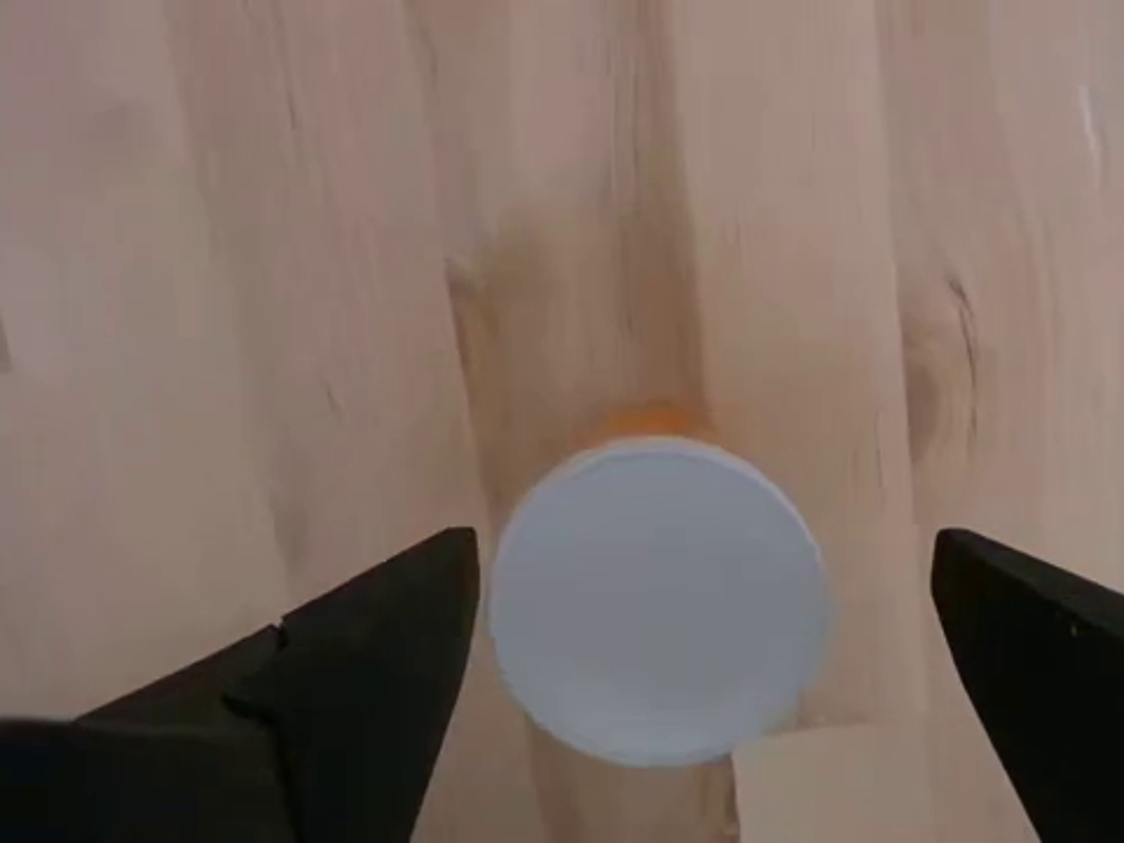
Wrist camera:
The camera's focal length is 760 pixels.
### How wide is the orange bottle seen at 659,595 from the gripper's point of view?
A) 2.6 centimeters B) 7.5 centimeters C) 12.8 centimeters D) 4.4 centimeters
D)

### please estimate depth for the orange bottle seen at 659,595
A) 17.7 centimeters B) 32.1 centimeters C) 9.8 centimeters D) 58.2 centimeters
C)

